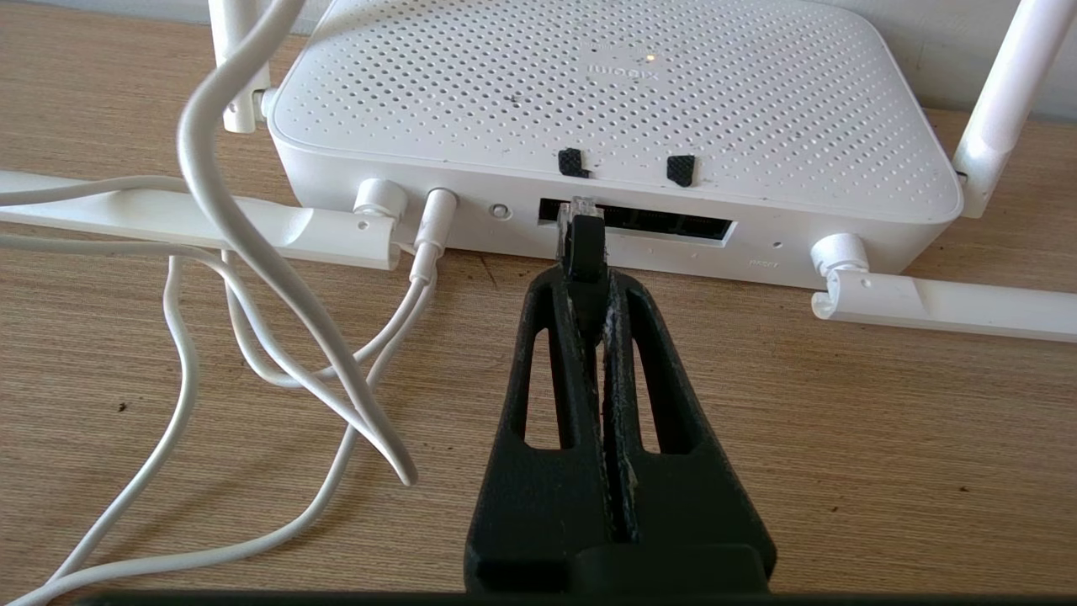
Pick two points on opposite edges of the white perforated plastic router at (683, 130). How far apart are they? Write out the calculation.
Real size ≈ 21.1 cm
Endpoints: (281, 86), (948, 160)
Size in pixels = √((948 − 281)² + (160 − 86)²) = 671 px
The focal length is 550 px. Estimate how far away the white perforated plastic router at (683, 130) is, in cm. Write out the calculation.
Distance = focal length × real size ÷ size in pixels = 550 × 21.1 ÷ 671 = 17.3 cm
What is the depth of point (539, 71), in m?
0.178
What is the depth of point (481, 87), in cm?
17.1
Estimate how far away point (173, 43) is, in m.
0.237
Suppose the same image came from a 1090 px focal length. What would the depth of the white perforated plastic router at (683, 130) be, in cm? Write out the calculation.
Distance = focal length × real size ÷ size in pixels = 1090 × 21.1 ÷ 671 = 34.3 cm
